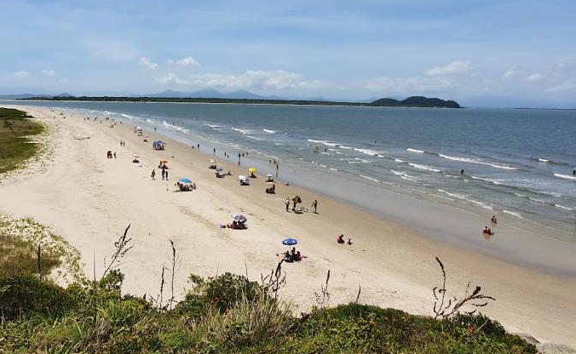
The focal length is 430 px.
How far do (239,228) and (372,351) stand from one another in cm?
1952

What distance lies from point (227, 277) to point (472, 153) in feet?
225

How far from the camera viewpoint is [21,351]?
6.26 meters

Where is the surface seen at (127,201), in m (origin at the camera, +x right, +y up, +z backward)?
(-11.57, -1.85, -29.95)

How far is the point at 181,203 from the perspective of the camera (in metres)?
31.2

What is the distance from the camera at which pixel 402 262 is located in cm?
2310

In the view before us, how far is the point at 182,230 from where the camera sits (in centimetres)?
2471

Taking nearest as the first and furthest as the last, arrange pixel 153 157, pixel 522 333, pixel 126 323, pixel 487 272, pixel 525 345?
1. pixel 126 323
2. pixel 525 345
3. pixel 522 333
4. pixel 487 272
5. pixel 153 157

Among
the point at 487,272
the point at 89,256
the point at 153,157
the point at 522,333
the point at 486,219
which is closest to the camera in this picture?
the point at 522,333

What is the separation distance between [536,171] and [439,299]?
46107mm

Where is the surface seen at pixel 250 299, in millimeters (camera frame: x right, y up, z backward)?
(-949, -3068, -10407)

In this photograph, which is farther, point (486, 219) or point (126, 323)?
point (486, 219)

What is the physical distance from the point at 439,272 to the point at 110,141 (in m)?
55.2

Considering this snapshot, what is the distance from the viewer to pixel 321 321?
8.53m

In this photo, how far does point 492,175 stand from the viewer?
52058 mm

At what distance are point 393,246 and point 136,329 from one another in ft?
67.0

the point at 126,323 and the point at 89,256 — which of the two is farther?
the point at 89,256

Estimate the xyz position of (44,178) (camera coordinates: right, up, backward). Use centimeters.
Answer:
(-2040, -21, -3448)

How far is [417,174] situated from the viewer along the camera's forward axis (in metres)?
50.5

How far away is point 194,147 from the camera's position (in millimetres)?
66596

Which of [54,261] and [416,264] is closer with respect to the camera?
[54,261]

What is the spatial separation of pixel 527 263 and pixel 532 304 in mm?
5883

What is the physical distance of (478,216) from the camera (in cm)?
3342
